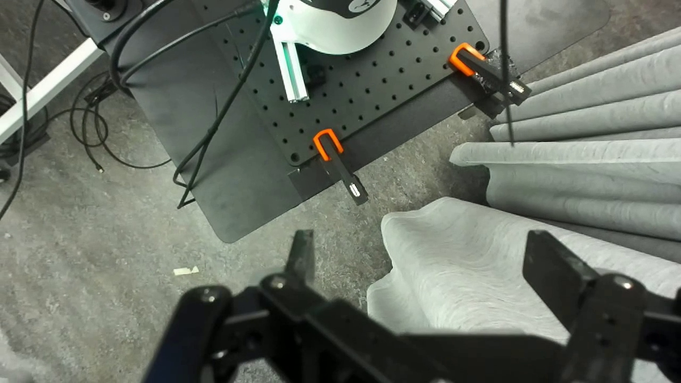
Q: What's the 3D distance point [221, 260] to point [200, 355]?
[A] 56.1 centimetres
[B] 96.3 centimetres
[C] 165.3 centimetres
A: C
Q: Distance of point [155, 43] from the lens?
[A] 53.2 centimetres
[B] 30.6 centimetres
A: A
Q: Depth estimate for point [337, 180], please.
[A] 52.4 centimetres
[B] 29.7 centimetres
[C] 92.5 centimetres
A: A
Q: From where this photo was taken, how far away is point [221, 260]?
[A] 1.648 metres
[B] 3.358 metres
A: A
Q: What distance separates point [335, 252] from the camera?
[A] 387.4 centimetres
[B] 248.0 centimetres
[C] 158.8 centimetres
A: C
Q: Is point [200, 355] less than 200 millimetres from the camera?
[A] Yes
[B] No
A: A
